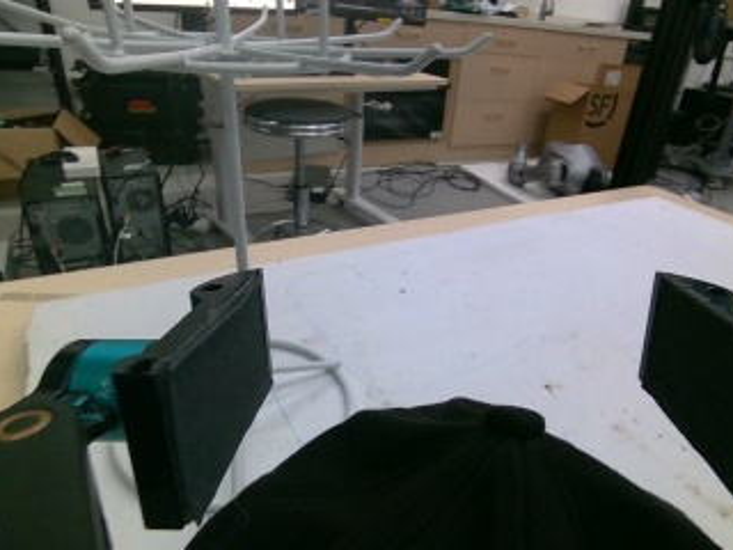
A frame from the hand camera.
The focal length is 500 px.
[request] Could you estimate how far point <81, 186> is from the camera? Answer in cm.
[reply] 141.3
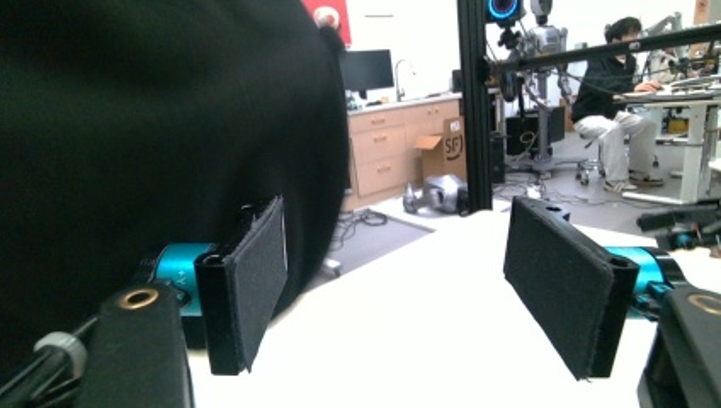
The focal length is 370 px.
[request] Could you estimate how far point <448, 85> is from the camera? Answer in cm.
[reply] 429.1
